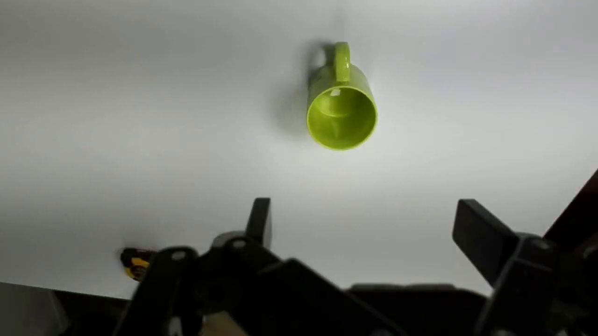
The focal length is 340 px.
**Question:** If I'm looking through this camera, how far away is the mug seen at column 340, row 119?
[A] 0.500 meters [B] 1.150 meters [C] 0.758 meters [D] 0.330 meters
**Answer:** [A] 0.500 meters

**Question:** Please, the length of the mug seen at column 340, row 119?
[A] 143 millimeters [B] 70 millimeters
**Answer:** [A] 143 millimeters

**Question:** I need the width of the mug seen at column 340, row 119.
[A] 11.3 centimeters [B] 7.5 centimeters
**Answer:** [B] 7.5 centimeters

